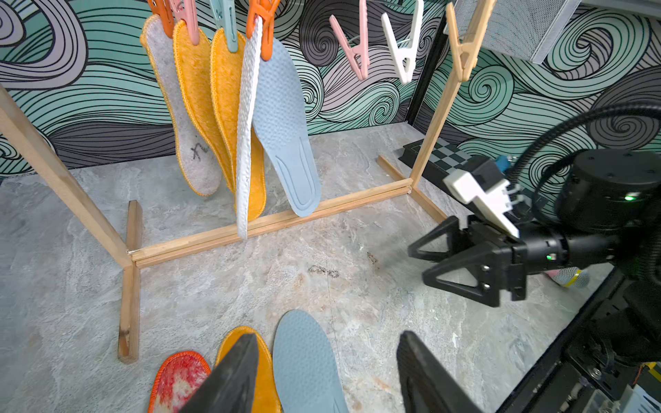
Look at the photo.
Projected onto the approach axis, the distance from the fingertips to the wooden rack at column 272, row 223 comes to 32.4 centimeters.
Measured sideways from the fingers, the position of the wooden rack at column 272, row 223 is 10.4 centimeters to the left.
